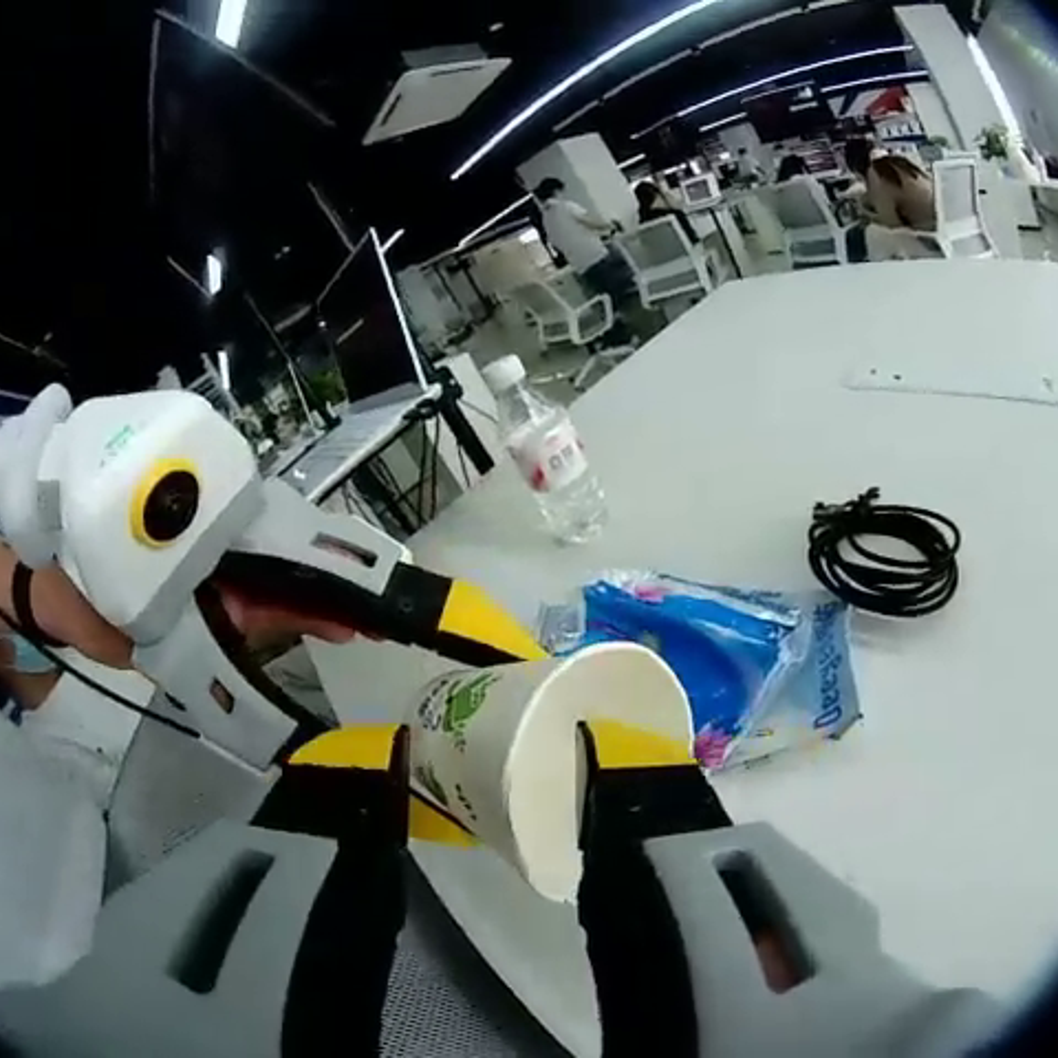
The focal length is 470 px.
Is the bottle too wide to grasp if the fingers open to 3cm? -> yes
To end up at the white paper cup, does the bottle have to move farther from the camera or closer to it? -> closer
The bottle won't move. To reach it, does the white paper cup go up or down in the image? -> up
